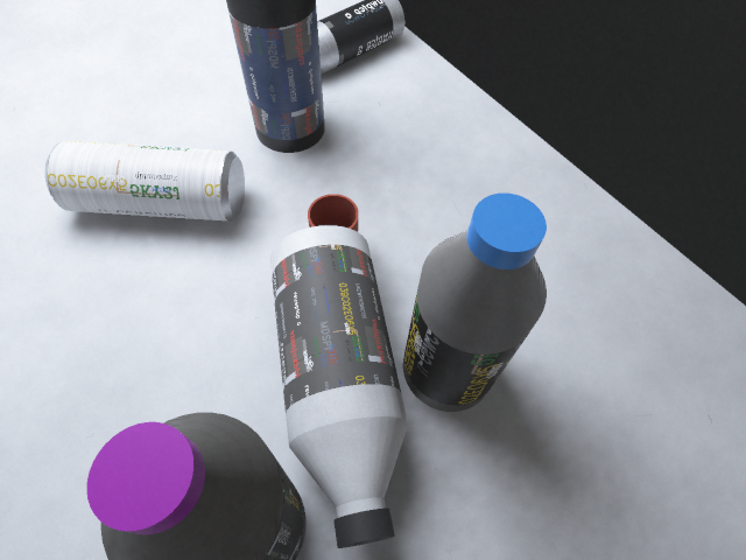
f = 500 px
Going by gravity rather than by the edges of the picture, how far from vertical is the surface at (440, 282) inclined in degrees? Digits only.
29
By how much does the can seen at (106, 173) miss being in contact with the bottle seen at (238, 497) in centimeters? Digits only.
17.8
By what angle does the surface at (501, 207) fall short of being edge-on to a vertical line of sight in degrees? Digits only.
90
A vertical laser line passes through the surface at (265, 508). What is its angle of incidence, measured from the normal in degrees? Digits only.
60
